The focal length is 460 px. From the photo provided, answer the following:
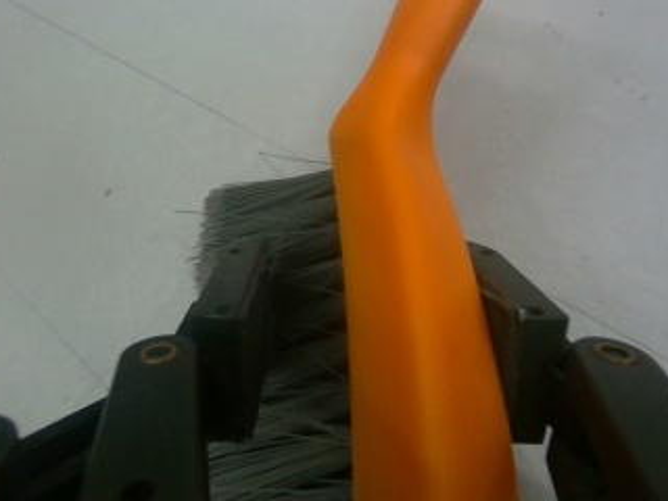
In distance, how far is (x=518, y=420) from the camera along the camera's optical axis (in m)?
0.074

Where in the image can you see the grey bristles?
[280,241]

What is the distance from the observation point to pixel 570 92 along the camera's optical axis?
0.145 metres

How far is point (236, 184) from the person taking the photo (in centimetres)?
15.3

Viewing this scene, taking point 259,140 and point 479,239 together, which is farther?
point 259,140

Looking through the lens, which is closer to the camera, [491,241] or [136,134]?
[491,241]

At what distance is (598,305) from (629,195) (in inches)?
1.36

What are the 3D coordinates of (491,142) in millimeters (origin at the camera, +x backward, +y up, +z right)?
(-143, 34, 49)

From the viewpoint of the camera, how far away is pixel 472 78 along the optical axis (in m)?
0.154

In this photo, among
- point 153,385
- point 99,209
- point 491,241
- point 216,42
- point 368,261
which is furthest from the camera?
point 216,42

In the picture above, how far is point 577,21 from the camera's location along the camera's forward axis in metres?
0.156

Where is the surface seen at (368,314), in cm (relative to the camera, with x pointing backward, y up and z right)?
(-8.1, -1.1, 0.6)

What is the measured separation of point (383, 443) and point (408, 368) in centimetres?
1.2

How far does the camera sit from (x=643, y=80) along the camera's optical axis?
143 millimetres

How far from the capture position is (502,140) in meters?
0.143

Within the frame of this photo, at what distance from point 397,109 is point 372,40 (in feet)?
0.279

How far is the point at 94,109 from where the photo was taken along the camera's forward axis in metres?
0.181

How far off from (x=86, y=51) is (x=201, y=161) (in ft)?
0.307
